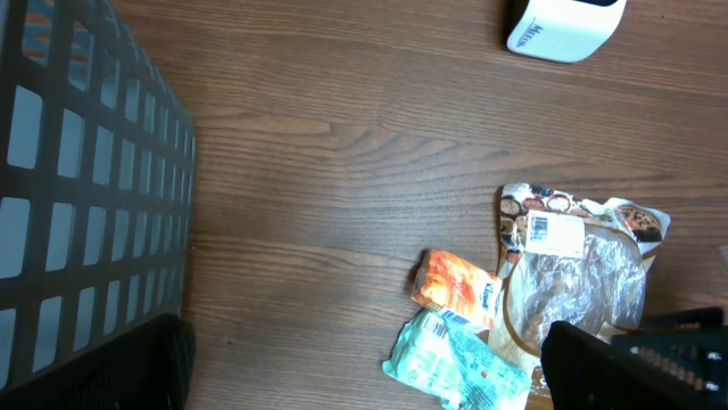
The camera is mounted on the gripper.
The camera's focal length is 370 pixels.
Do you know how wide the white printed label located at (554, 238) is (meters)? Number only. 0.050
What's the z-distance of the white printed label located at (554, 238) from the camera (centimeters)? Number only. 34.1
